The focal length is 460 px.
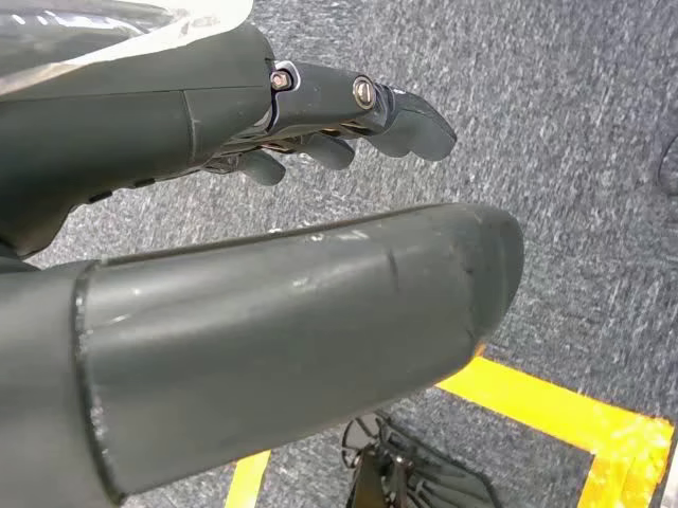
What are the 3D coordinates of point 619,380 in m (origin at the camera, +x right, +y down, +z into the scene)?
(0.334, 0.151, 0.548)

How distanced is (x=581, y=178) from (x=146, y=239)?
0.865 metres

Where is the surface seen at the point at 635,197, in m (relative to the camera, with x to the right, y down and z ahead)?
(0.366, -0.070, 0.571)

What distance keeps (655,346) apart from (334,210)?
49.2cm

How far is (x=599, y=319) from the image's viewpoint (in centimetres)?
57.0

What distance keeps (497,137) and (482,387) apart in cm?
35.6

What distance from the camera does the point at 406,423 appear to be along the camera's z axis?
667 millimetres

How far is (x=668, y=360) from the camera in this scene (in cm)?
52.7

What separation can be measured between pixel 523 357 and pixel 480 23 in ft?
1.632

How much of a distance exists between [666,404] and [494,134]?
0.403 metres

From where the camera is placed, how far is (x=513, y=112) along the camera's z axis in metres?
0.662

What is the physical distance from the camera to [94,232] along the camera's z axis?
112.9 cm

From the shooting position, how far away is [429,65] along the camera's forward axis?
73.4 centimetres

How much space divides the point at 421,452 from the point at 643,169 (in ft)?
1.531

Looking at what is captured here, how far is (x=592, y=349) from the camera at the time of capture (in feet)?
1.863

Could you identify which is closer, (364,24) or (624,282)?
(624,282)

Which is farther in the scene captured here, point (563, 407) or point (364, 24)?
point (364, 24)

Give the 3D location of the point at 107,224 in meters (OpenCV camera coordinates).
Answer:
(-0.566, -0.071, 1.107)

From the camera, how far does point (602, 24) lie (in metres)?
0.618

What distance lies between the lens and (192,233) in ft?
3.157
